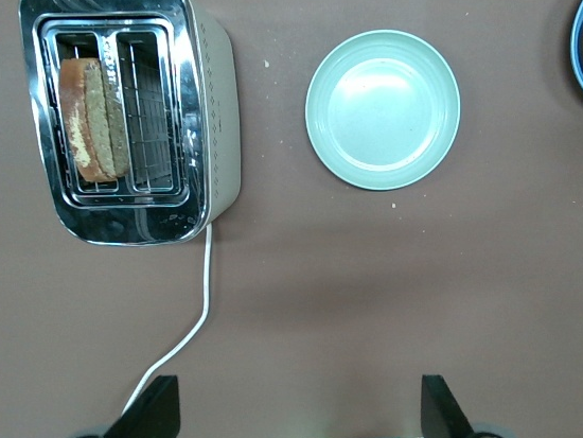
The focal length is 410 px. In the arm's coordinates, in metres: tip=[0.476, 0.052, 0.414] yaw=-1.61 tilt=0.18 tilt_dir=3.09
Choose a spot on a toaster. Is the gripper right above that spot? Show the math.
Toaster: at (165, 53)
Spot straight below the gripper: (320, 192)
Offset right in the picture ≈ -0.129 m
Offset up in the picture ≈ 0.159 m
Picture right, in the arm's axes = (cos(yaw), sin(yaw)) = (cos(-1.61), sin(-1.61)) = (-0.039, -0.999)
Picture up, in the arm's axes = (-sin(yaw), cos(yaw)) = (0.999, -0.039)
Move = offset right × picture right + offset up × picture up = -0.129 × (-0.039, -0.999) + 0.159 × (0.999, -0.039) = (0.164, 0.123) m
New position = tip + move = (0.476, 0.052) + (0.164, 0.123) = (0.640, 0.175) m
Length of the move = √(0.164² + 0.123²) = 0.205 m
Lined up (within 0.02 m)? 0.205 ≥ 0.02, so no
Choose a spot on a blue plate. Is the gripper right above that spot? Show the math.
Blue plate: at (382, 102)
Spot straight below the gripper: (320, 192)
Offset right in the picture ≈ 0.083 m
Offset up in the picture ≈ 0.119 m
Picture right, in the arm's axes = (cos(yaw), sin(yaw)) = (cos(-1.61), sin(-1.61)) = (-0.039, -0.999)
Picture up, in the arm's axes = (-sin(yaw), cos(yaw)) = (0.999, -0.039)
Move = offset right × picture right + offset up × picture up = 0.083 × (-0.039, -0.999) + 0.119 × (0.999, -0.039) = (0.116, -0.088) m
New position = tip + move = (0.476, 0.052) + (0.116, -0.088) = (0.592, -0.036) m
Length of the move = √(0.116² + (-0.088)²) = 0.146 m
Lined up (within 0.02 m)? 0.146 ≥ 0.02, so no
